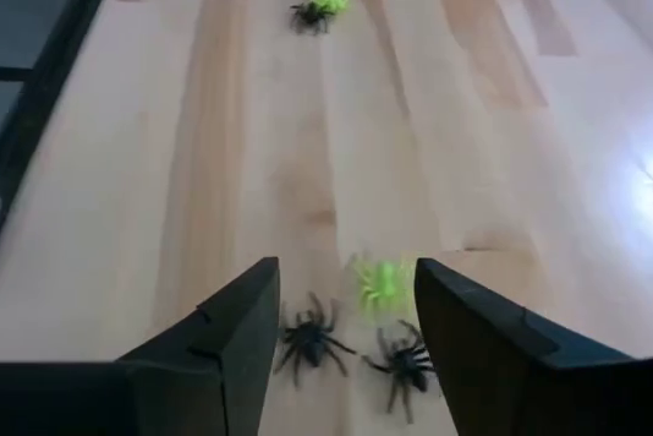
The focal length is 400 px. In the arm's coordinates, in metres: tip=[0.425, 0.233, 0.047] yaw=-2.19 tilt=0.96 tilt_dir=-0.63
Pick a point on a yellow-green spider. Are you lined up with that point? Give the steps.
Yellow-green spider: at (383, 281)
Spot straight below the gripper: (344, 336)
Error right in the image ~ 0.016 m
Error up in the image ~ 0.022 m
Image right, in the arm's axes = (cos(yaw), sin(yaw)) = (cos(-2.19), sin(-2.19)) = (-0.580, -0.814)
Image up, in the arm's axes = (-sin(yaw), cos(yaw)) = (0.814, -0.580)
Move = error right * image right + error up * image up = 0.016 * (-0.580, -0.814) + 0.022 * (0.814, -0.580) = (0.009, -0.026) m
Goal = tip + move = (0.425, 0.233) + (0.009, -0.026) = (0.434, 0.207) m
Distance to move = sqrt(0.009**2 + (-0.026)**2) = 0.028 m
Lined up (within 0.02 m)? 0.028 >= 0.02, so no
